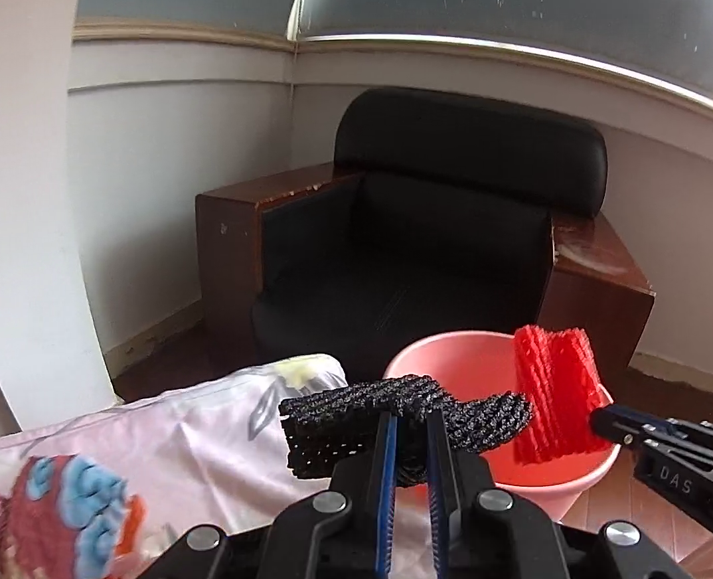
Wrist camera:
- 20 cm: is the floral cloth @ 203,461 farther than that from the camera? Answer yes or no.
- Yes
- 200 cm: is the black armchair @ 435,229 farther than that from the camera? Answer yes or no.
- No
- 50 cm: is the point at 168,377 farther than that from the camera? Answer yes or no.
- Yes
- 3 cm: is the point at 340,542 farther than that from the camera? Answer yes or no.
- Yes
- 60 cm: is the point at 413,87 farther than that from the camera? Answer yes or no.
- Yes
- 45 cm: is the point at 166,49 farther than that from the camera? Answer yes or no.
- Yes
